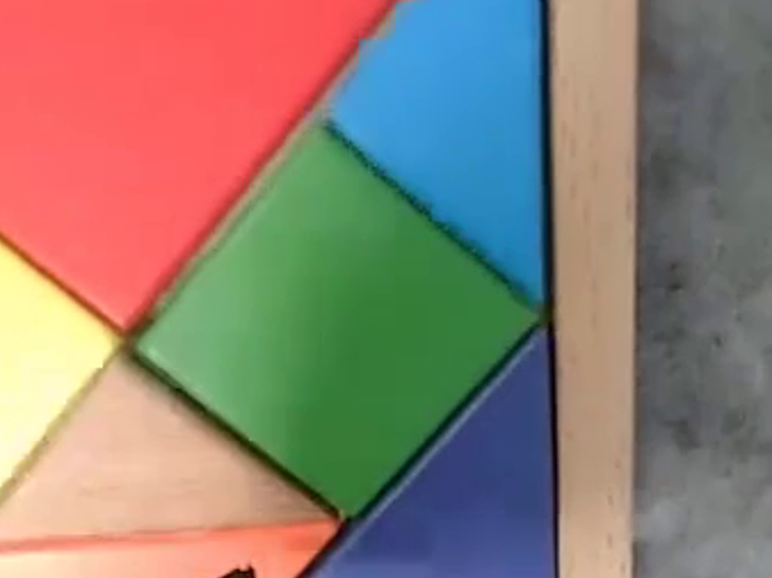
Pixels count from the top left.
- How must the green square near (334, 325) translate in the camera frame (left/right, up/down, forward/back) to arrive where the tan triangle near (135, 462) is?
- Left by 0.028 m, then down by 0.019 m, then forward by 0.007 m.
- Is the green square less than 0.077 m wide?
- Yes.
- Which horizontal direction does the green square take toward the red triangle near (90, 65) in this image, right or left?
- Left.
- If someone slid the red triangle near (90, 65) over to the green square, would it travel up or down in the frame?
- Down.
